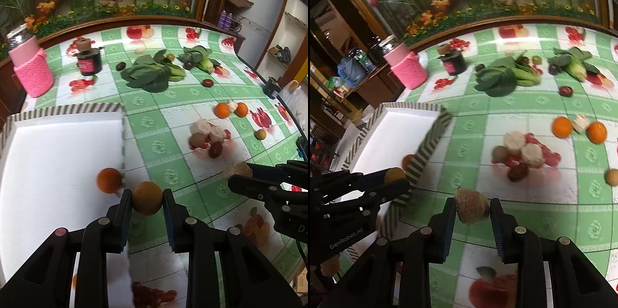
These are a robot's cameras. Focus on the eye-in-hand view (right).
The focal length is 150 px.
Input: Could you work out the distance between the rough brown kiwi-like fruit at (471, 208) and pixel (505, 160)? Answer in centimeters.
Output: Around 10.6 centimeters, point to point.
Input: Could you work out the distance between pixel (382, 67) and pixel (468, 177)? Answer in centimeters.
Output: Around 139.4 centimeters, point to point.
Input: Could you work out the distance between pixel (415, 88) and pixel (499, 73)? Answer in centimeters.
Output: Around 26.6 centimeters, point to point.
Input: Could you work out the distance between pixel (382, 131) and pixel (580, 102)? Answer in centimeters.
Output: Around 43.8 centimeters, point to point.
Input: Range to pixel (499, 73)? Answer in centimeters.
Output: About 26.1 centimeters from the camera.
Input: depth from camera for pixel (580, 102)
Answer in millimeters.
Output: Roughly 195 millimeters from the viewpoint.
